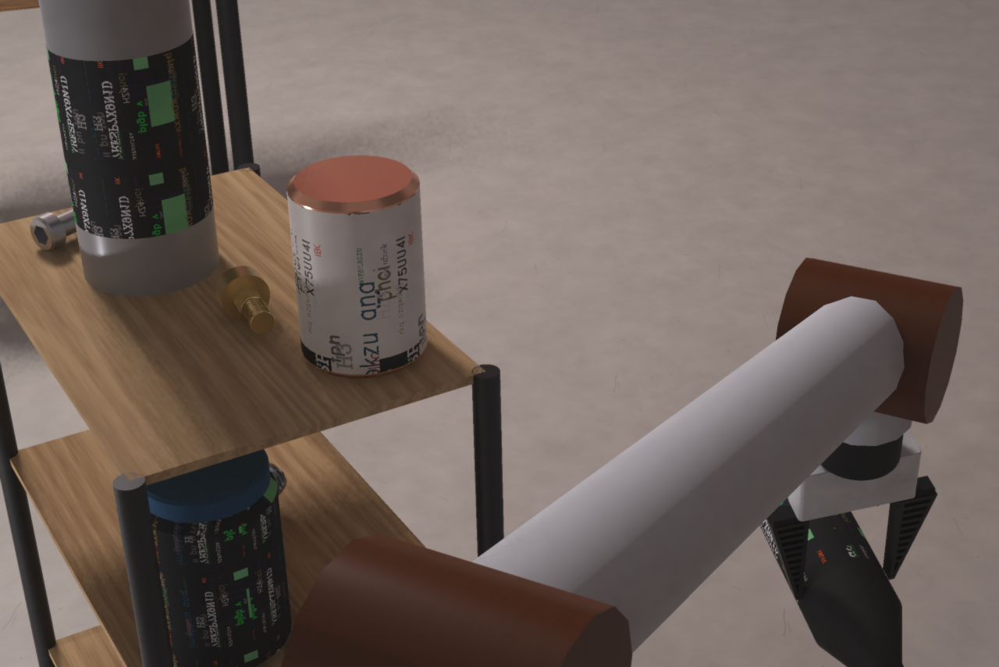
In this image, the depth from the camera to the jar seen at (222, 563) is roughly 91 cm.
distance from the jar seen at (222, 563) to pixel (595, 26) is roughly 247 cm
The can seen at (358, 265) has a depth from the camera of 86 cm.
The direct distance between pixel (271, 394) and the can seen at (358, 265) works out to 9 cm.
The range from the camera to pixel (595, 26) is 323 cm.
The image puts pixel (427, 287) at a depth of 221 cm.
